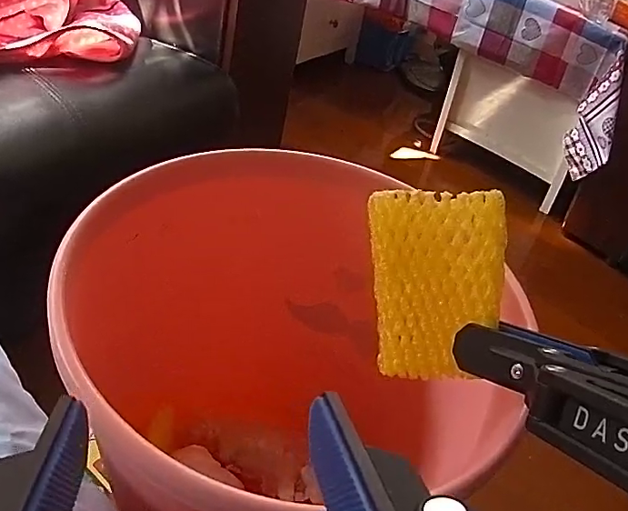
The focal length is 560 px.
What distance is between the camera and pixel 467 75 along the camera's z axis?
142.5cm

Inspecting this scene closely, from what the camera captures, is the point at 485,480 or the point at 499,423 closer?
the point at 485,480

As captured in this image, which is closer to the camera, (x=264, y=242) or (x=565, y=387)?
(x=565, y=387)

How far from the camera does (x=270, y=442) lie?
410 millimetres

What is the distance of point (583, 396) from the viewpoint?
0.425ft

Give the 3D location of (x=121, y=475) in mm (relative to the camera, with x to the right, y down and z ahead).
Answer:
(-73, 86, 197)

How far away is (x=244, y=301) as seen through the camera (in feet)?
1.226

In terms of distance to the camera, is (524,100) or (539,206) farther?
(539,206)

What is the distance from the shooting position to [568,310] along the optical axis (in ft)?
3.811

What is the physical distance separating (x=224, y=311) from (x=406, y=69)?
1869 millimetres

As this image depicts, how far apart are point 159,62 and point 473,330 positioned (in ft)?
2.476

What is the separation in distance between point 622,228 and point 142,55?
116.8cm

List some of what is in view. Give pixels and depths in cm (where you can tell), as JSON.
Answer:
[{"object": "yellow foam net sleeve", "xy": [434, 278]}, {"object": "black armchair", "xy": [24, 88], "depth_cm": 67.1}, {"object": "pink basin", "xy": [207, 233], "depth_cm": 33.0}, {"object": "checked-cloth table", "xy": [499, 12], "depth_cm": 123.8}]

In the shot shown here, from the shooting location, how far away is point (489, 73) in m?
1.381

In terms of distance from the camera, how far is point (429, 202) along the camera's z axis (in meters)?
0.236

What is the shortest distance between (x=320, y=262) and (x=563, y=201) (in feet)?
4.182

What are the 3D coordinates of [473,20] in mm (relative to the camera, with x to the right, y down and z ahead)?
(421, -578, 1284)

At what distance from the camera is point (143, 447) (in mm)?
164
